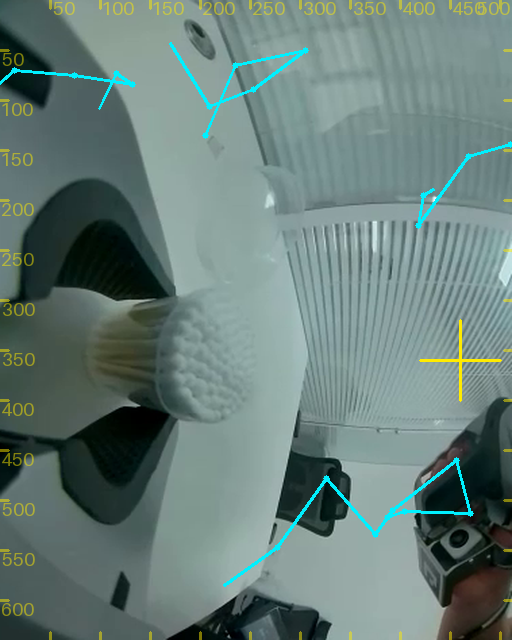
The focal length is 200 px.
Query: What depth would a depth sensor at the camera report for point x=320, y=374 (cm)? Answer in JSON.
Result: {"answer_cm": 71.8}
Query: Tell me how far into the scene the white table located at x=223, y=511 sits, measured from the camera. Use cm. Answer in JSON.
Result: {"answer_cm": 16.6}
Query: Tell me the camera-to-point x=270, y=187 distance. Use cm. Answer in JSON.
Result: {"answer_cm": 34.6}
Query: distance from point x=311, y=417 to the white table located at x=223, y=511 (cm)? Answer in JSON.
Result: {"answer_cm": 98.1}
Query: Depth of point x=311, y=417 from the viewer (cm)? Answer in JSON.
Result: {"answer_cm": 102.0}
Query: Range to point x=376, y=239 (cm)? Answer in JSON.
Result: {"answer_cm": 36.4}
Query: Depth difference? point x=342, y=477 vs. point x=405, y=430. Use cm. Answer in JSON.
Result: {"answer_cm": 16.6}
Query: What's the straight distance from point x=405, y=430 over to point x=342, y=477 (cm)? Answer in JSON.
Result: {"answer_cm": 51.8}
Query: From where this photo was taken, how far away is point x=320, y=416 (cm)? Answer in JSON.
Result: {"answer_cm": 97.2}
